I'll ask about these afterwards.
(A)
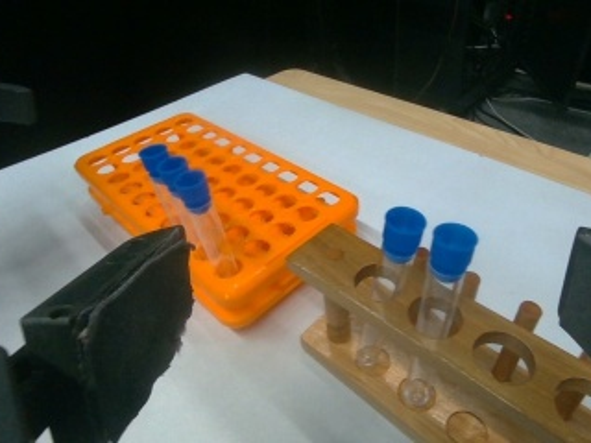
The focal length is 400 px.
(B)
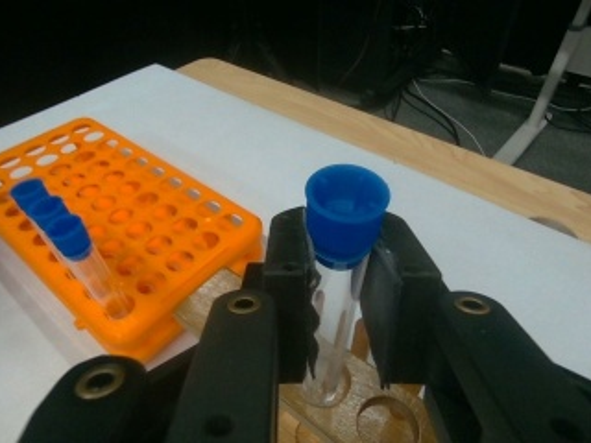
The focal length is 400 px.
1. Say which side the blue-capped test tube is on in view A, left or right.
Right.
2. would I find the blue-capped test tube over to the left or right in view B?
Left.
